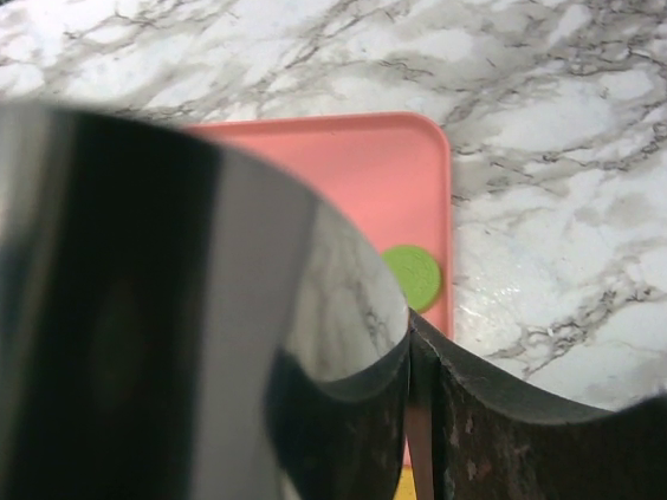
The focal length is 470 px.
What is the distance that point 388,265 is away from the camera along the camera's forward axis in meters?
0.29

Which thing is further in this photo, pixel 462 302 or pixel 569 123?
pixel 569 123

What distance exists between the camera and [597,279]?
277 mm

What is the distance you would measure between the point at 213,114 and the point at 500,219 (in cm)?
23.3

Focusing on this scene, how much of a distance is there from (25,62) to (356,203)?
0.36 meters

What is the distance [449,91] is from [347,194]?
0.354 ft

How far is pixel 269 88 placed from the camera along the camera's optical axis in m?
0.37

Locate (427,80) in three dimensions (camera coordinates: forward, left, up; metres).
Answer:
(0.344, -0.069, 0.124)

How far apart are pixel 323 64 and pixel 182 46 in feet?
0.43

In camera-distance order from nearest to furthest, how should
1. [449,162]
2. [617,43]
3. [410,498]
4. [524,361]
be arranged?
[410,498]
[524,361]
[449,162]
[617,43]

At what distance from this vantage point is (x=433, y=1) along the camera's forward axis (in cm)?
36.6

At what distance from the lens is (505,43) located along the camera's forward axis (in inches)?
13.47

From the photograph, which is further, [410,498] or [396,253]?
[396,253]

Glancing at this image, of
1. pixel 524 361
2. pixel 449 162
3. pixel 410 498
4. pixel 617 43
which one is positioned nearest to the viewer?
pixel 410 498

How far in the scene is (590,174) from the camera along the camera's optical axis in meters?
0.30

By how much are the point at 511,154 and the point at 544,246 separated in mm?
67

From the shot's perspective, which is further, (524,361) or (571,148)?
(571,148)

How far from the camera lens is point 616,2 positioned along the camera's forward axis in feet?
1.10

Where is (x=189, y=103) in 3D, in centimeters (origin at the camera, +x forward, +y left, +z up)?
(37.8, 11.8, 12.0)

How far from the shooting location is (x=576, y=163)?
30.3 centimetres

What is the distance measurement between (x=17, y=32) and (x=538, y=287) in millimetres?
521

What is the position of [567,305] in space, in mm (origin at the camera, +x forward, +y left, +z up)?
(275, -139, -33)

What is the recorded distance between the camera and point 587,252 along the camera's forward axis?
28.3 cm
